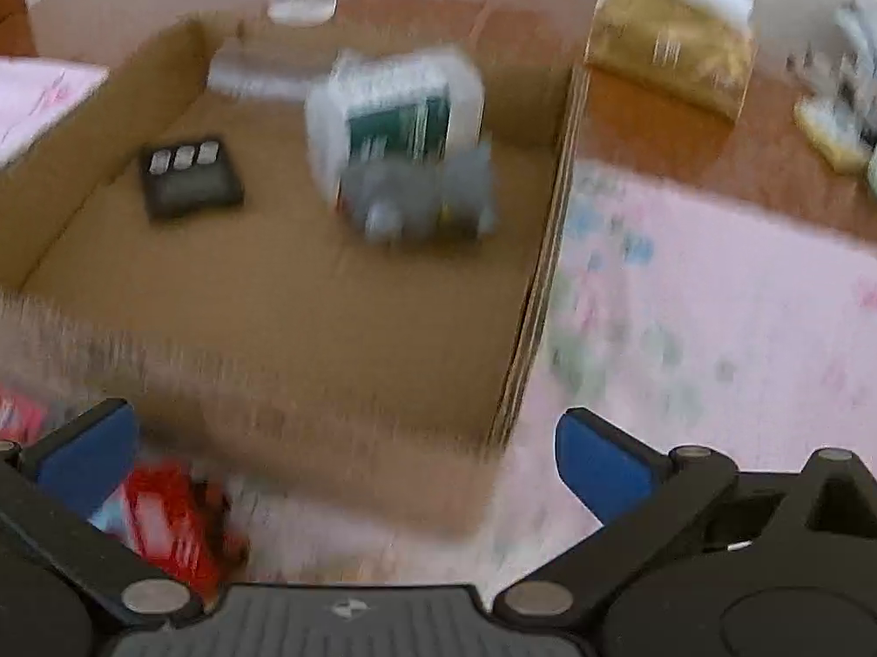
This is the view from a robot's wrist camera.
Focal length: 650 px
In the robot's view, is the grey toy seen at [393, 198] narrower than 2.1 centimetres?
A) Yes B) No
B) No

With respect to the picture, does the grey toy seen at [393, 198] head down or up to reach the cardboard box seen at [339, 367]?
A) up B) down
B) down

